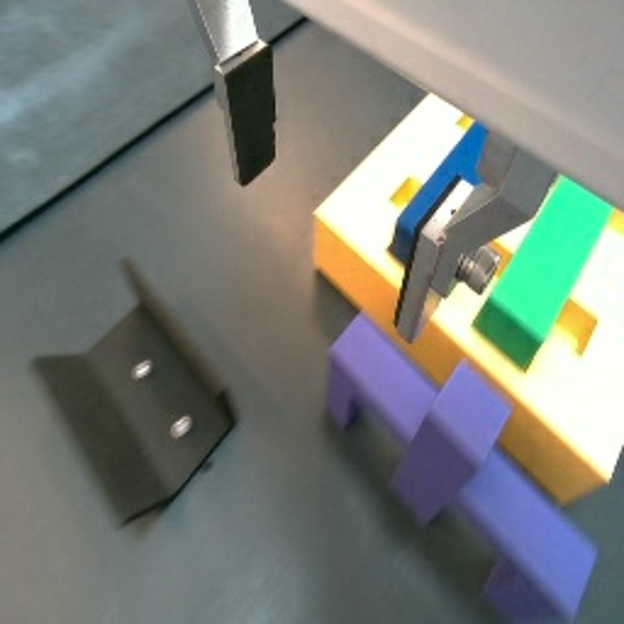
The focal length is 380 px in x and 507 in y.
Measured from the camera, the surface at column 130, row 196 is 38.8 cm away.
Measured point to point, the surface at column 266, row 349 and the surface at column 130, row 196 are 20.0 cm apart.
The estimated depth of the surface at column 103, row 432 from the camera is 26.0 cm.
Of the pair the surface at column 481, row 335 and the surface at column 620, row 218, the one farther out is the surface at column 620, row 218.
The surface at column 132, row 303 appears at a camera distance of 33.3 cm.
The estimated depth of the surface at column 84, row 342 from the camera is 31.7 cm.
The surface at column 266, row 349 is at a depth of 31.3 cm.
